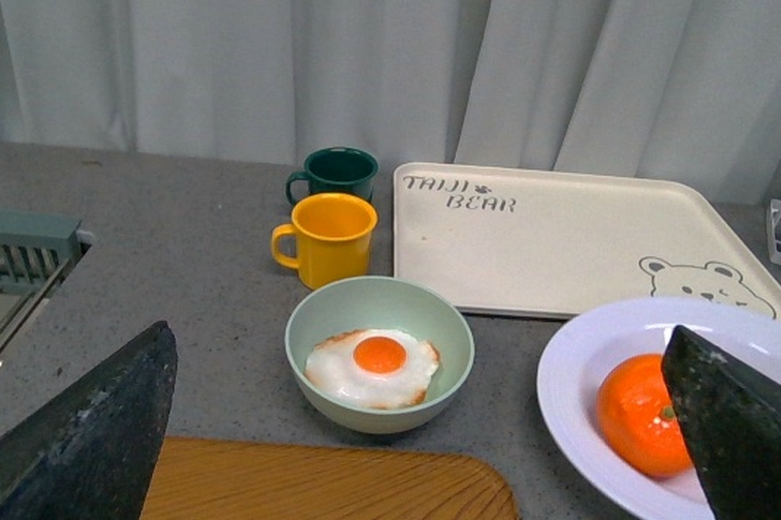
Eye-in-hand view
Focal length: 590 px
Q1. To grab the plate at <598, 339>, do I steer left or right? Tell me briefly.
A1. Hmm, right.

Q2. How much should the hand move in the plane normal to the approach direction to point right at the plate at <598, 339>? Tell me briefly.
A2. You'd move 0.179m right and 0.235m down.

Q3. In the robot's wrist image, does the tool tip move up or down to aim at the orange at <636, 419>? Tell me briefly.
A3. Camera frame says down.

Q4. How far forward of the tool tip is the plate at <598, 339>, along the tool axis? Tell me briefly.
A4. Estimated 0.281m.

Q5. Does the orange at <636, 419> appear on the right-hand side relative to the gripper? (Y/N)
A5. Y

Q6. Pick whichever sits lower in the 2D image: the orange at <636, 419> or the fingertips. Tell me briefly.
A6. In the 2D image, the orange at <636, 419> appears lower than the fingertips.

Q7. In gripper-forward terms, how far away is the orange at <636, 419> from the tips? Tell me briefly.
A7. About 0.190m along the axis.

